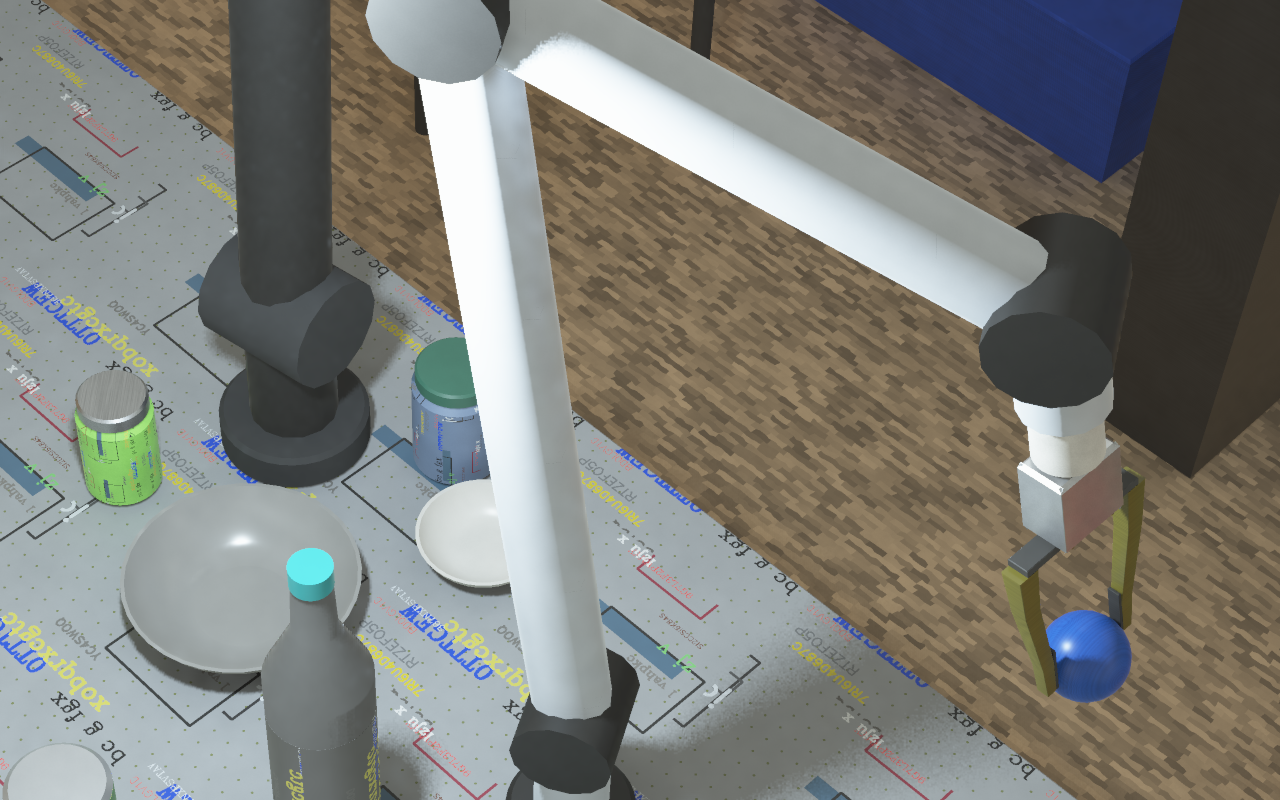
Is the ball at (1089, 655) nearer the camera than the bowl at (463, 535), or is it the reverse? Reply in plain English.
Depth-wise, of the ball at (1089, 655) and the bowl at (463, 535), the nearer is the ball.
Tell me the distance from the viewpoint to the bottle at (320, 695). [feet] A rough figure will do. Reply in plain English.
Measured from the camera, the bottle at (320, 695) is 6 feet away.
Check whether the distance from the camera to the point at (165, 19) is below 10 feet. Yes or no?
no
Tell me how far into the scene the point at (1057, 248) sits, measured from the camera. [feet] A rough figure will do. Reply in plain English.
In camera coordinates, the point at (1057, 248) has a depth of 5 feet.
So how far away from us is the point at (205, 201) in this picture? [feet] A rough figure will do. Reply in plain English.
The point at (205, 201) appears at a camera distance of 8 feet.
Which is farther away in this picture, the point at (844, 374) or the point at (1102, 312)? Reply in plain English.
Of the point at (844, 374) and the point at (1102, 312), the more distant from the viewpoint is the point at (844, 374).
